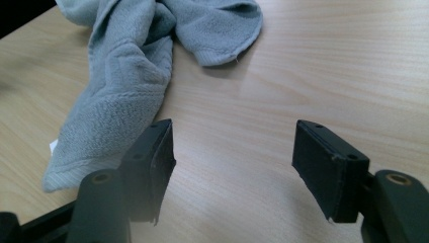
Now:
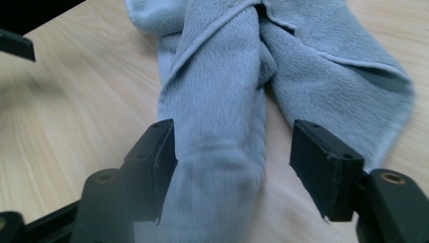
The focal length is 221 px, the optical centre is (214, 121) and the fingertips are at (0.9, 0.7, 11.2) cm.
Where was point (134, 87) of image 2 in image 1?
[75, 67]
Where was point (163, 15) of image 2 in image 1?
[89, 6]
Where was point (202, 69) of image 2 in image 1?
[116, 22]
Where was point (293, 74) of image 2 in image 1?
[186, 19]
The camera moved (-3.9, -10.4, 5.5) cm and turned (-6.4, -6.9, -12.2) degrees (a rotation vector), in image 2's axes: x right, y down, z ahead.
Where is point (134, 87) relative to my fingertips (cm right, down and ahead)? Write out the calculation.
Match in image 1: (75, 67)
Lens distortion: small
Without the rotation = (75, 67) rotated by (6.4, 6.9, 12.2) degrees = (121, 19)
Shift in y = 19 - 87 = -68 px
Pixels from centre = 19 - 121 = -102 px
Depth = (focal length · move down - pixels from centre · move ahead) / shift = (221 · (-10.4) - (-102) · 5.5) / (-68) = (-2298.4 - (-561)) / (-68) = -1737.4 / (-68) = 25.6 cm
Right of the camera = (x - centre x) · depth / focal length = (134 - 214) · 25.6 / 221 = -9.3 cm
Down from the camera = (y - centre y) · depth / focal length = (87 - 121) · 25.6 / 221 = -3.9 cm
From the fingertips = (right, down, depth) - fingertips = (-9.3, -3.9, 25.6) - (0.9, 0.7, 11.2) = (-10.2, -4.6, 14.4) cm
Is that point where the fingertips would close? no
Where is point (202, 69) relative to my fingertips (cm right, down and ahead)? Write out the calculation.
Match in image 1: (116, 22)
Lens distortion: small
Without the rotation = (116, 22) rotated by (6.4, 6.9, 12.2) degrees = (167, -21)
Shift in y = -21 - 69 = -90 px
Pixels from centre = -21 - 121 = -142 px
Depth = (focal length · move down - pixels from centre · move ahead) / shift = (221 · (-10.4) - (-142) · 5.5) / (-90) = (-2298.4 - (-781)) / (-90) = -1517.4 / (-90) = 16.9 cm
Right of the camera = (x - centre x) · depth / focal length = (202 - 214) · 16.9 / 221 = -0.9 cm
Down from the camera = (y - centre y) · depth / focal length = (69 - 121) · 16.9 / 221 = -4.0 cm
From the fingertips = (right, down, depth) - fingertips = (-0.9, -4.0, 16.9) - (0.9, 0.7, 11.2) = (-1.8, -4.7, 5.7) cm
Is that point where the fingertips would close? no
